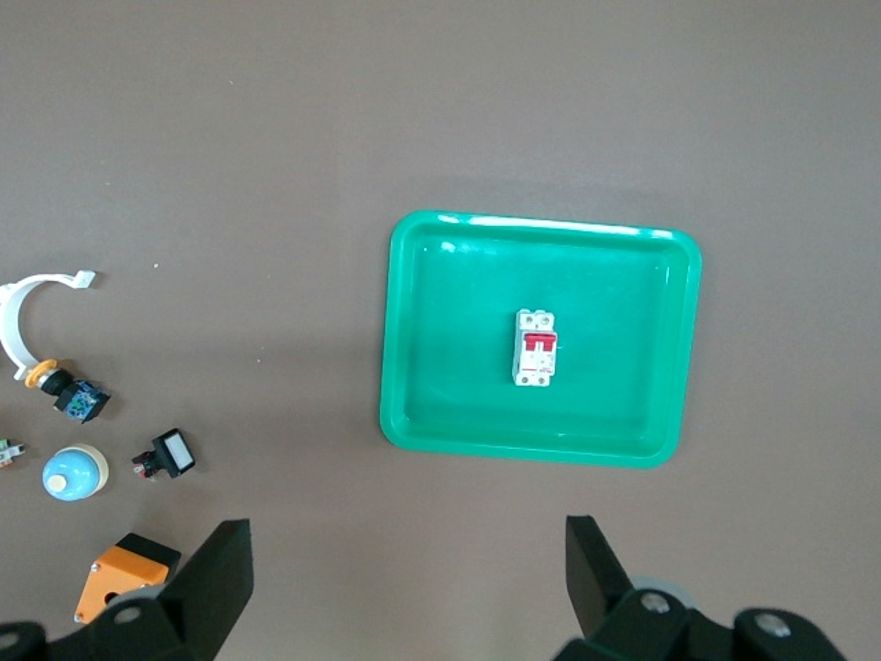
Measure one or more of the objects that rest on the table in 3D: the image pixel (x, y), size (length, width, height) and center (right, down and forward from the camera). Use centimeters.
small black device: [171, 453], [6.3, 4.9, 3.0], [-32.3, 15.0, 62.0] cm

